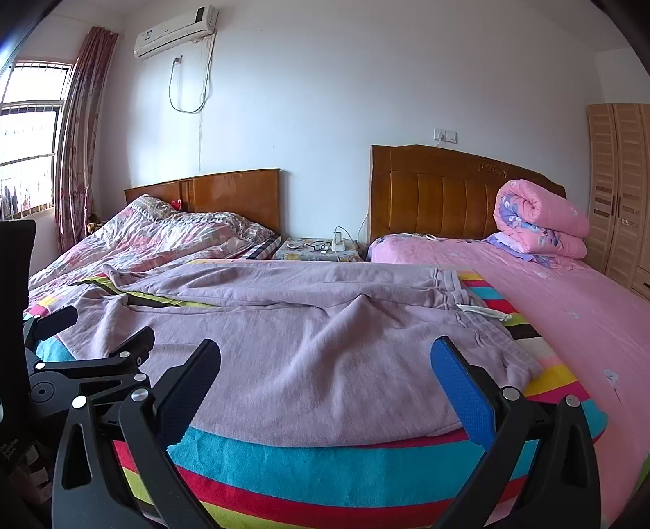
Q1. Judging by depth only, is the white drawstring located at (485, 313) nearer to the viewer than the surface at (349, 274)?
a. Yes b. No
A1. a

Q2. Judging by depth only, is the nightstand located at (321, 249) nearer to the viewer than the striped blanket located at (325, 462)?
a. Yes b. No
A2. b

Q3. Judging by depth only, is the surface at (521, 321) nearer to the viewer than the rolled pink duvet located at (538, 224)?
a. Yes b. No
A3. a

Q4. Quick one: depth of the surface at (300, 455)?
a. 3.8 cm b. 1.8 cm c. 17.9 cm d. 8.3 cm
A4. c

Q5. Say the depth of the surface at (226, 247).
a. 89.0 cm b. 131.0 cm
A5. b

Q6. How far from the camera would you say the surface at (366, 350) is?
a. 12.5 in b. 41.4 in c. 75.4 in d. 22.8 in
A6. a

